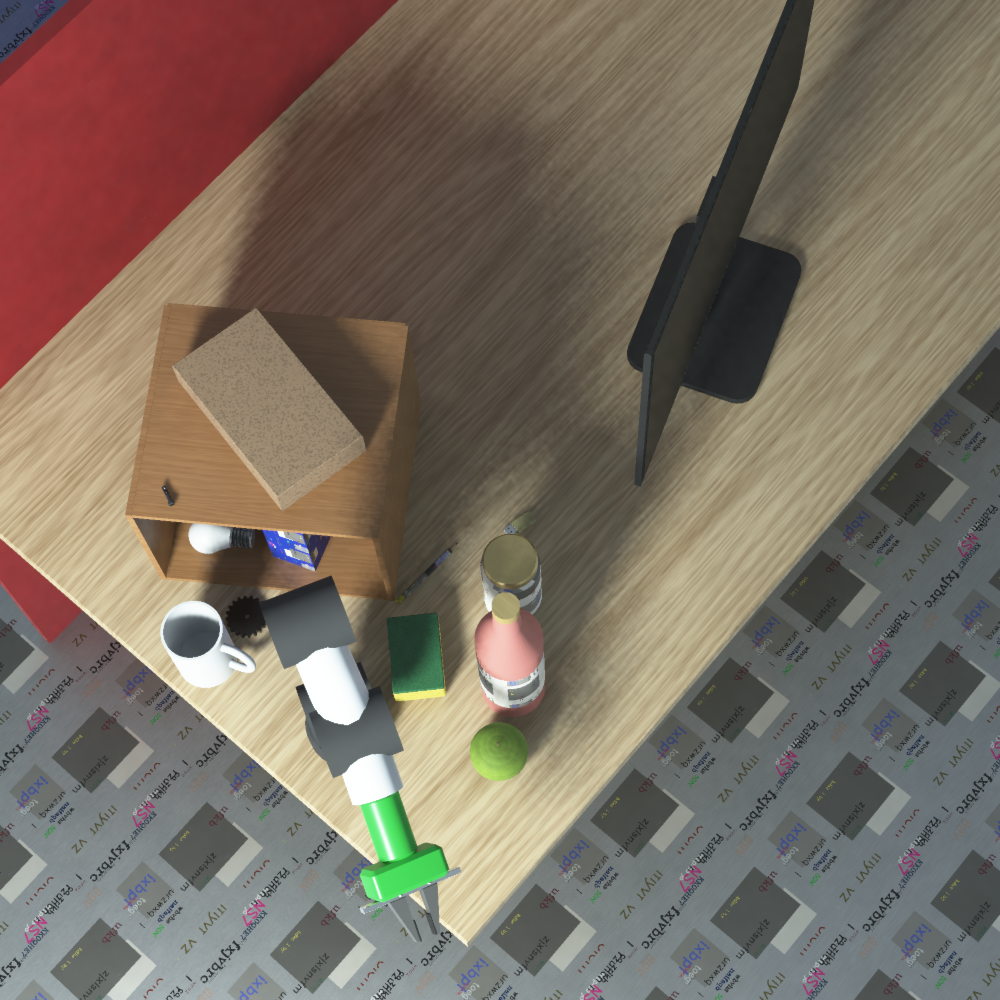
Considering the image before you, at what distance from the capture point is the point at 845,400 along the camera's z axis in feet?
8.452

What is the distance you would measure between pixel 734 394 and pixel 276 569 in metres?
0.603

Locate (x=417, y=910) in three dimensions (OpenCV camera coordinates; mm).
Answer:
(-122, 608, 3080)

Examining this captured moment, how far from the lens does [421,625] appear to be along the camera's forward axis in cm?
244.9

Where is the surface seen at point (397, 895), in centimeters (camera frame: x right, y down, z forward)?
(-10.6, 40.8, 214.5)

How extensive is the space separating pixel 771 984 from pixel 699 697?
0.442 metres

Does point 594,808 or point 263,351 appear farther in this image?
point 594,808

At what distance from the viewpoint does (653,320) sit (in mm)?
2613

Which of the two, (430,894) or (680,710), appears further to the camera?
(680,710)

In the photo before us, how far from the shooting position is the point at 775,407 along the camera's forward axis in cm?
257.6

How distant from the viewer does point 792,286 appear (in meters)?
2.624

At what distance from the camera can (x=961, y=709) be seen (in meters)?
3.164

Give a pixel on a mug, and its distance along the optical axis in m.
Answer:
(202, 645), 2.484 m

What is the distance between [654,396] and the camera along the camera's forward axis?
2252mm

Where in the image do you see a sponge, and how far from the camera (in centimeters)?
(416,657), 243.5 centimeters

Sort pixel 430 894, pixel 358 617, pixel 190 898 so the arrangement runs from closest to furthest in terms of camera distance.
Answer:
pixel 430 894 → pixel 358 617 → pixel 190 898

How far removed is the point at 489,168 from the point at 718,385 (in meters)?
0.428

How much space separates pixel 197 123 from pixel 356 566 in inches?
23.29

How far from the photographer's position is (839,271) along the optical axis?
2.641m
